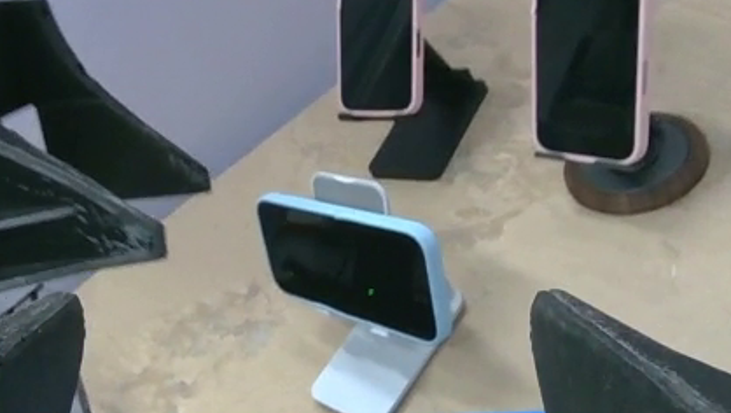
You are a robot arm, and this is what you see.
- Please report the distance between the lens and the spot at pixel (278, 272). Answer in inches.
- Looks like 20.4 in.
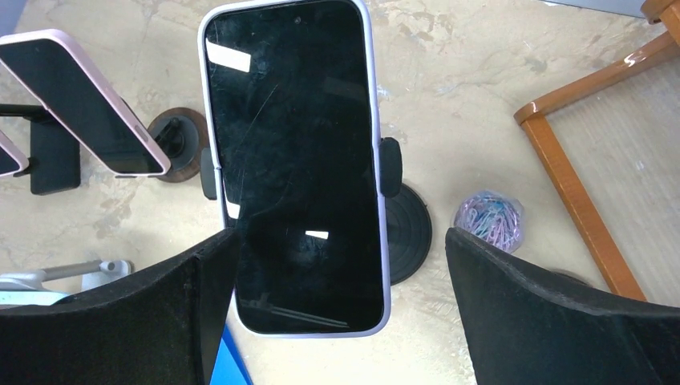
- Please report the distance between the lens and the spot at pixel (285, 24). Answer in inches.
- Looks like 5.6 in.
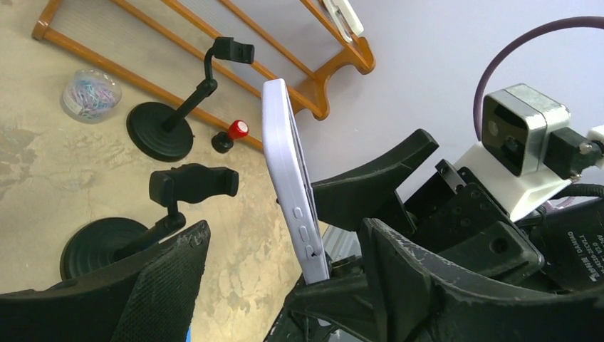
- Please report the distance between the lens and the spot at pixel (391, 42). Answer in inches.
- Looks like 26.5 in.
